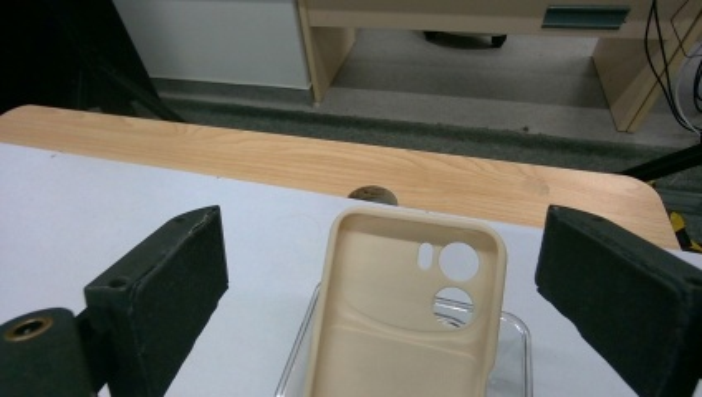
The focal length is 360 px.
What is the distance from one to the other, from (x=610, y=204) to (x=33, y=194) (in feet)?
1.785

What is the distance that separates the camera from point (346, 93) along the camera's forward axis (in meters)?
1.596

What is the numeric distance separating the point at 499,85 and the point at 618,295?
166.2 centimetres

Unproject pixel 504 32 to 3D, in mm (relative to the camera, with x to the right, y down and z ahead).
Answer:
(497, -535, 1144)

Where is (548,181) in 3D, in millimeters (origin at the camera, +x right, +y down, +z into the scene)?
(188, -17, 337)

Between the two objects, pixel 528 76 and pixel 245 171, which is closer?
pixel 245 171

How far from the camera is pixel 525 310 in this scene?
237 millimetres

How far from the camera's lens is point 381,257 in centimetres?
17.4

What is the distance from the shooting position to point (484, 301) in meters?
0.161

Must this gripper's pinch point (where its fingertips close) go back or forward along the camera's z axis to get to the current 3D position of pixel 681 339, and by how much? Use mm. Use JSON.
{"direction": "back", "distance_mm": 53}

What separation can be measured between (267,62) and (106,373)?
5.046ft

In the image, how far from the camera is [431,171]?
0.358 metres

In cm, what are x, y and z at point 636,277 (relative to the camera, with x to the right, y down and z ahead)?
(5.5, 1.5, 6.8)

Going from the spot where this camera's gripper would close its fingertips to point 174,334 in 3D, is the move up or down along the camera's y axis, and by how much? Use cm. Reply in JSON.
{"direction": "down", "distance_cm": 1.9}

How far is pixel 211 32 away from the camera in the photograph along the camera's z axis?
1415 millimetres

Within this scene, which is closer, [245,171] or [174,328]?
[174,328]

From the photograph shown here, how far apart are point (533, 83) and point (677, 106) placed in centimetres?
49.3

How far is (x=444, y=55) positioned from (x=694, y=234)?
47.74 inches

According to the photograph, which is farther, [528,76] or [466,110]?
[528,76]

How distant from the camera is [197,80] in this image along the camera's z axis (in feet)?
5.323

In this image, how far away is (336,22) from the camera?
127.9 centimetres

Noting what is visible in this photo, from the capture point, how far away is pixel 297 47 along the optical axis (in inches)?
53.81

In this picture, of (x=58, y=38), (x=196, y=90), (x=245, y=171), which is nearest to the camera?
(x=245, y=171)

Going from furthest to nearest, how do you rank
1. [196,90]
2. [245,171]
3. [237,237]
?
[196,90], [245,171], [237,237]

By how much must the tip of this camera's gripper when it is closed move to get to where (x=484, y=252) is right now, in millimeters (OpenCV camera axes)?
(52, 16, 51)

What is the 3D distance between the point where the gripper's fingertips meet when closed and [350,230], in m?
0.066

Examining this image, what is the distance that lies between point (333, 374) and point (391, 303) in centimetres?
4.3
